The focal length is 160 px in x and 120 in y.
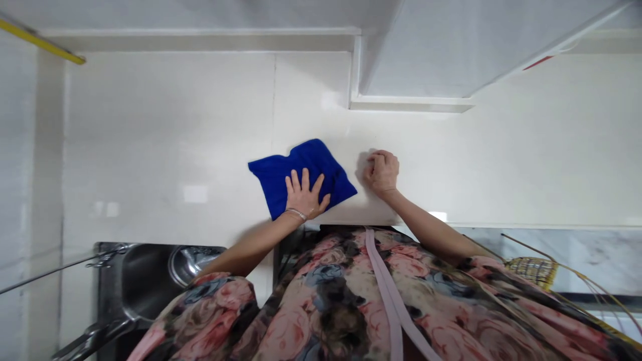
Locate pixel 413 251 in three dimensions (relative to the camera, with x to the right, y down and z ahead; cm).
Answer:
(13.6, 14.8, 25.6)

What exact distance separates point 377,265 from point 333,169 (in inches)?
10.90

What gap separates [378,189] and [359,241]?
0.512 feet

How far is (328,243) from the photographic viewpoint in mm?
358

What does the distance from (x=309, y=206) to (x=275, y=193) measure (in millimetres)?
98

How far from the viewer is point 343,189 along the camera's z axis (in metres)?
0.418

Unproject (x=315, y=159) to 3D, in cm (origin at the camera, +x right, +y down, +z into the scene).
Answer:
(-2.7, -7.2, 42.1)

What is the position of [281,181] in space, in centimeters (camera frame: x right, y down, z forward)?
(-11.4, 0.5, 41.7)

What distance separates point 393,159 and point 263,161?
31.9 centimetres

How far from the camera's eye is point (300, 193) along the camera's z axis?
40.8 cm

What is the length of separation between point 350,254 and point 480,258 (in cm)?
19.6

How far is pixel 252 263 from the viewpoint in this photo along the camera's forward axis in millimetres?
309

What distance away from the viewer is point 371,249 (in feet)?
0.957

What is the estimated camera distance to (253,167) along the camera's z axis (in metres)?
0.416

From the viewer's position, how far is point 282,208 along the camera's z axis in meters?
0.414

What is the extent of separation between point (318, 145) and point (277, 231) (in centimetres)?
28.8

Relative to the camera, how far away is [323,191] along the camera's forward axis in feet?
1.370

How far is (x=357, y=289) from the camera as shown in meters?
0.192
